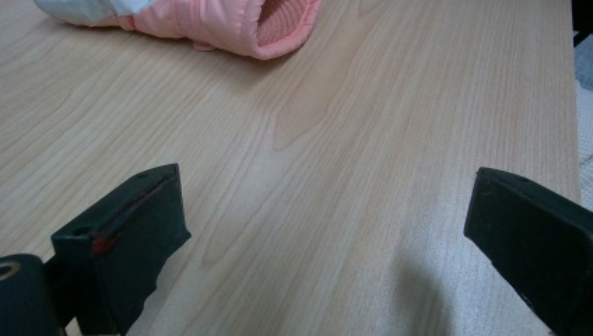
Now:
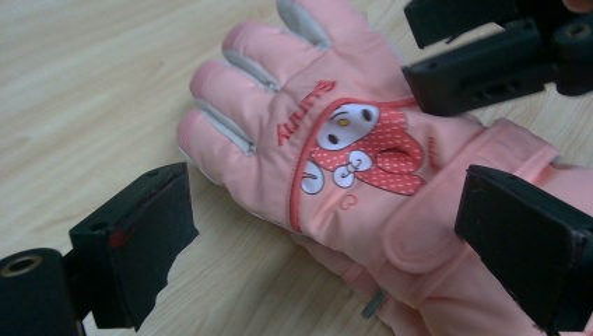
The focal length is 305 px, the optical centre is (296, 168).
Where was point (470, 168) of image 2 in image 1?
on the gripper
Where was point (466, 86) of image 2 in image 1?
moved
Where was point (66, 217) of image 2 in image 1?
out of view
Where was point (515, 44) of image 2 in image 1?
moved
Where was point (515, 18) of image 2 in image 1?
moved
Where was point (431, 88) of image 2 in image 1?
moved
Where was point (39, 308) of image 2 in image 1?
on the gripper
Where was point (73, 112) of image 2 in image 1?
out of view
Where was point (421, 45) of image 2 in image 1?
moved
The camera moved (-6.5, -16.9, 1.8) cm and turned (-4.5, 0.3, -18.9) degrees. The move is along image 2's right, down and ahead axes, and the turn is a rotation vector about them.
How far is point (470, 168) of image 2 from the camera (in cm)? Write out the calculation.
Match in image 1: it moves with the camera, so can't triangulate
Depth by eye ≈ 8.2 cm
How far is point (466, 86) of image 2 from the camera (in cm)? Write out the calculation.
Match in image 1: it moved, so can't triangulate
Depth by eye ≈ 10.3 cm
